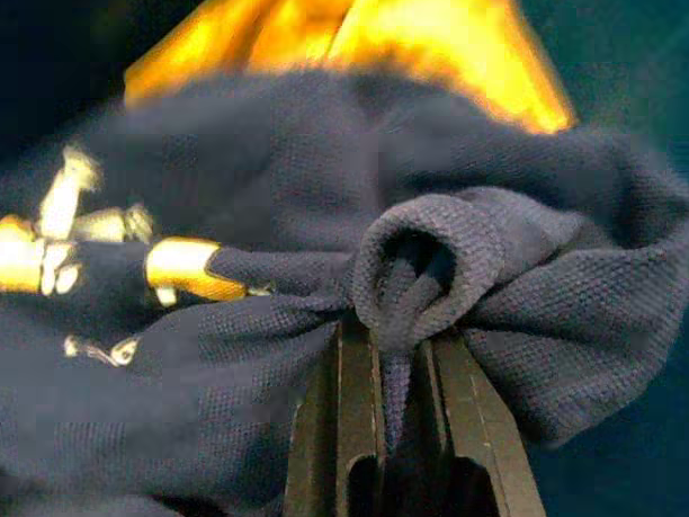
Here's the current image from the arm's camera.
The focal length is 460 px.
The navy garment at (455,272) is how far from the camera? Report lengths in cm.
Approx. 8.0 centimeters
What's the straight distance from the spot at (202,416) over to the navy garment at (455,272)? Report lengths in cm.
Approx. 6.2 centimeters
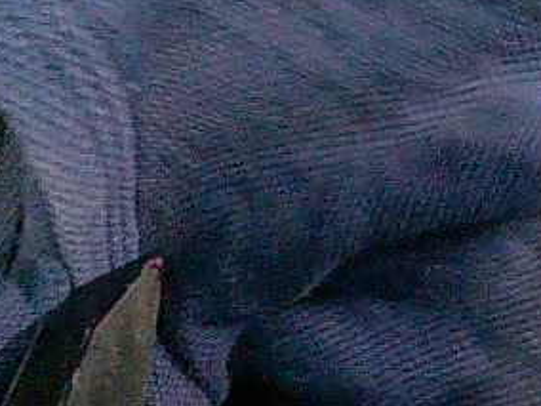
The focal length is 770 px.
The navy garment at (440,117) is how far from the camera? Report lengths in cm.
Approx. 10.5 centimeters
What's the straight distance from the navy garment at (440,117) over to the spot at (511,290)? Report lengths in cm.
Approx. 2.7 centimeters
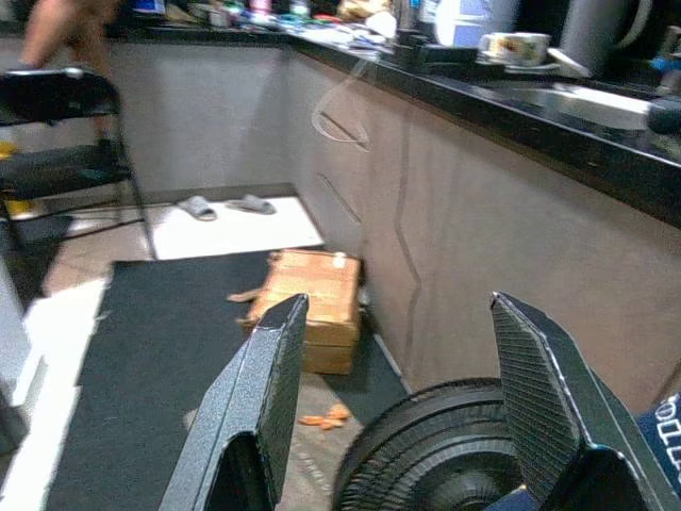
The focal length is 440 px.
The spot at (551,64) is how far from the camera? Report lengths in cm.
Approx. 108.3 centimeters
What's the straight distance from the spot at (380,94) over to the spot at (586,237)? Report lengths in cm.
Approx. 69.3 centimeters
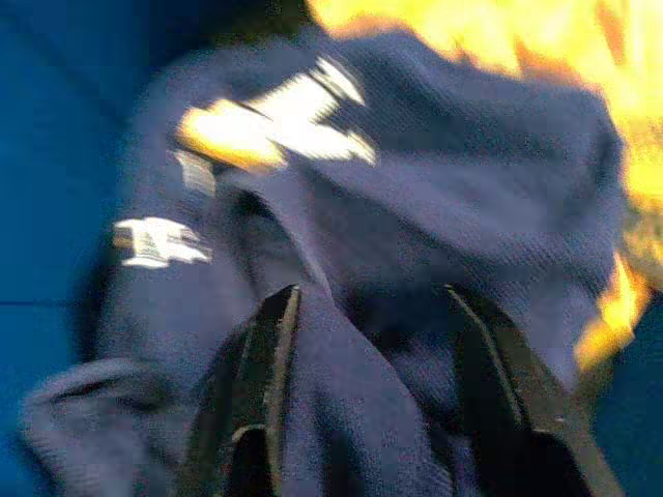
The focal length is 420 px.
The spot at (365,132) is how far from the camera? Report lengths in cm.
Approx. 14.4 centimeters
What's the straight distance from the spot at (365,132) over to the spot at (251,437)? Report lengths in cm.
Approx. 10.7 centimeters
